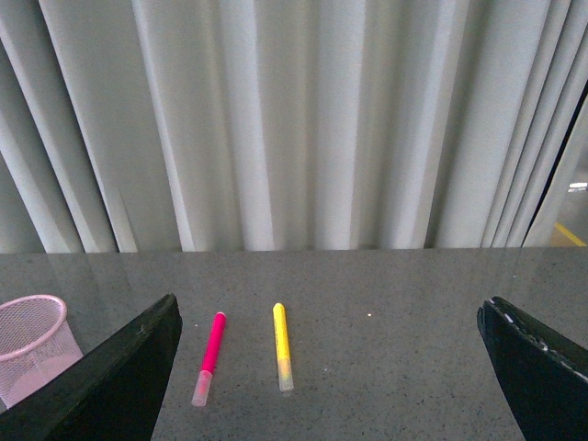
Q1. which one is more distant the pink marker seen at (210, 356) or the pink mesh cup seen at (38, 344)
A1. The pink marker.

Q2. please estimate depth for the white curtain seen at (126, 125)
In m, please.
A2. About 0.580 meters.

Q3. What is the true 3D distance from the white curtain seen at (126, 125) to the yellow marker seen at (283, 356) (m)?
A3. About 0.430 meters.

